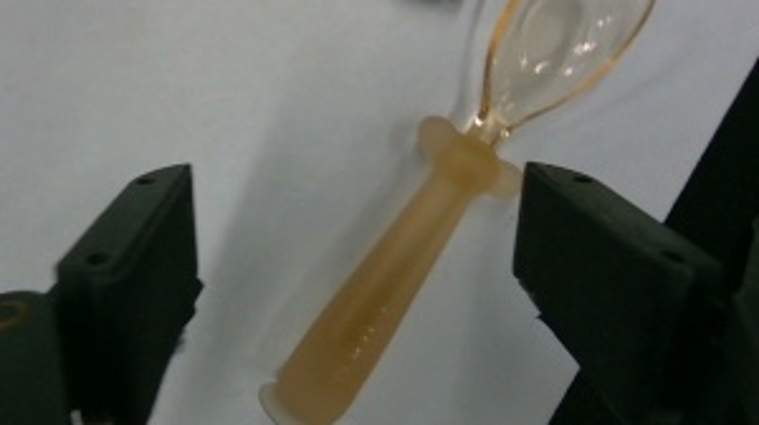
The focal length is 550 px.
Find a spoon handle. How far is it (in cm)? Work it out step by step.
Pixel: (327, 370)
Edges: (273, 418), (479, 142)
Size in pixels = √((479 − 273)² + (418 − 142)²) = 344 px
Physical size ≈ 8.5 cm
Distance from the camera = focal length × physical size / size in pixels = 550 × 8.5 / 344 = 13.6 cm
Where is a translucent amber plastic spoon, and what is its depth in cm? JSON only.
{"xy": [580, 3], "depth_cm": 13.0}
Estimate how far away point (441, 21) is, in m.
0.130
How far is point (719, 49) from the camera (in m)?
0.131
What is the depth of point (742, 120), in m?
0.189
